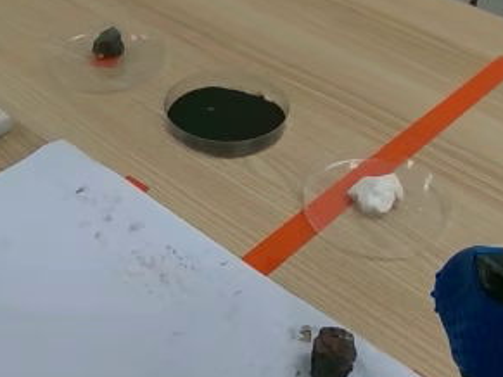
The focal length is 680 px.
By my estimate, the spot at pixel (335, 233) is 404 millimetres from the camera.
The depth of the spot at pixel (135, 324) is 349 millimetres.
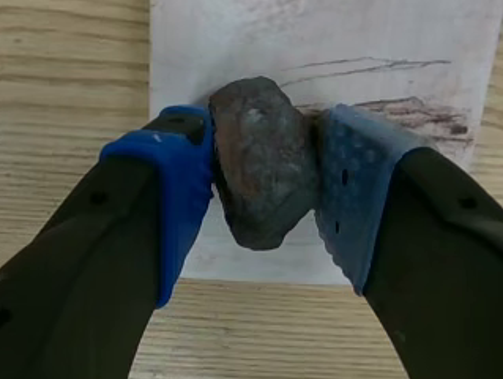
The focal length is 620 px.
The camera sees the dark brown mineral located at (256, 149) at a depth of 117 millimetres.
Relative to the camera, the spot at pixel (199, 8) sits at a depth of 98 millimetres.
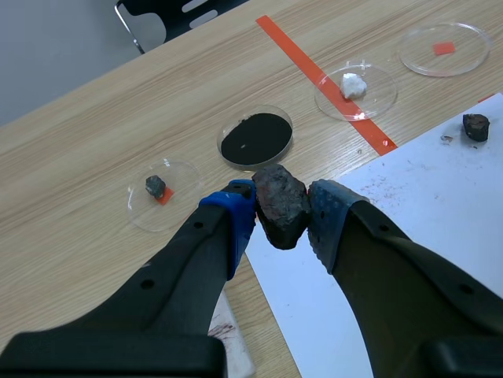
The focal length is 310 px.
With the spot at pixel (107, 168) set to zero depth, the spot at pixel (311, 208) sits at -266 millimetres.
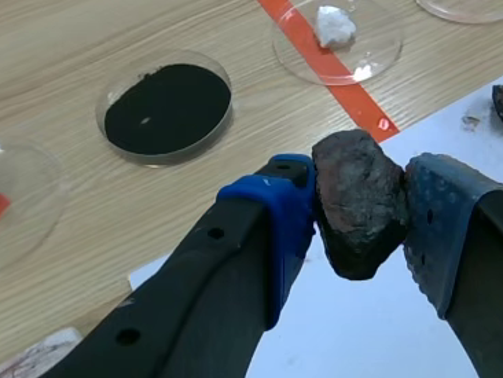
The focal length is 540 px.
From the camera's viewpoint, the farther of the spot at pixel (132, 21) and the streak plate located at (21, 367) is the spot at pixel (132, 21).
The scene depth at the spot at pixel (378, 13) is 377 millimetres.
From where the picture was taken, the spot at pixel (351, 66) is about 354 millimetres away.
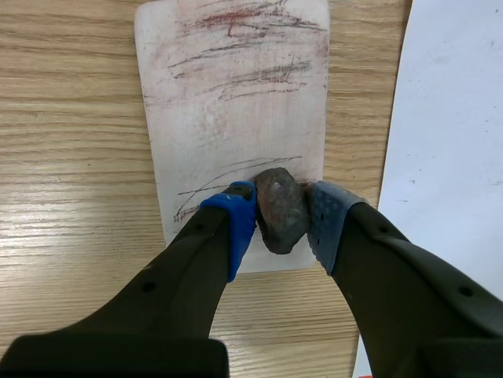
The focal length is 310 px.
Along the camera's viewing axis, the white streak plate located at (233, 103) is 98 millimetres out.
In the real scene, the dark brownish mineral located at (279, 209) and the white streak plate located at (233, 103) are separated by 42 millimetres, point to point.
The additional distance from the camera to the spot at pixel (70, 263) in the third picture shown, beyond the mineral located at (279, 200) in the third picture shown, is 211 millimetres.
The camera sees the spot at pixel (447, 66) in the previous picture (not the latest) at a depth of 344 millimetres.
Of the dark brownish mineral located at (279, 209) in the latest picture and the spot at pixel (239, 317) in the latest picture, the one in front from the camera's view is the dark brownish mineral located at (279, 209) in the latest picture.
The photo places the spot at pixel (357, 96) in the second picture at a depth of 108 millimetres.
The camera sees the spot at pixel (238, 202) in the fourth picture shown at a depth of 105 millimetres.
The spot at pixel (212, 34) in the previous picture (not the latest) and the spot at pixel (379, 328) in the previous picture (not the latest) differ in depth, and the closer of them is the spot at pixel (379, 328) in the previous picture (not the latest).
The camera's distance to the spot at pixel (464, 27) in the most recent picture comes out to 110 millimetres.
